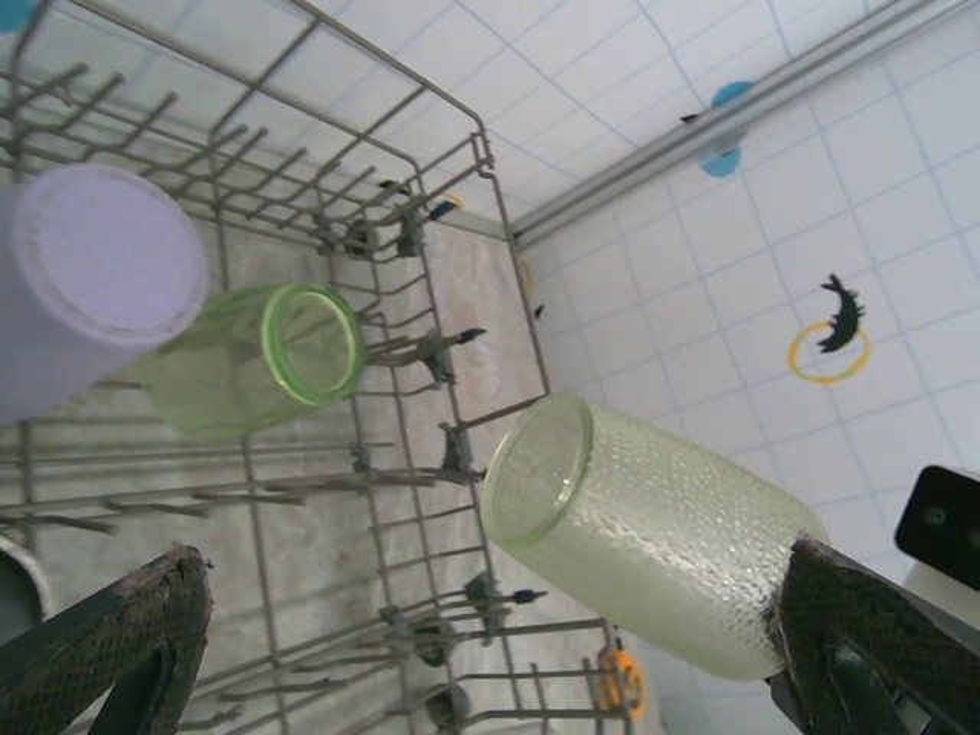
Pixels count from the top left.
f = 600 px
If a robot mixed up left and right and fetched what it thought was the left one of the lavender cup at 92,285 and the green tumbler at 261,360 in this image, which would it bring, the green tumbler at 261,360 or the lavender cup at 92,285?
the green tumbler

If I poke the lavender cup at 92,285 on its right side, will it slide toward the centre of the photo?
no

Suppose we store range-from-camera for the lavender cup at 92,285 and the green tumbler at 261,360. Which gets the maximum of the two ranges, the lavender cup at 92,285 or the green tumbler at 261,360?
the green tumbler

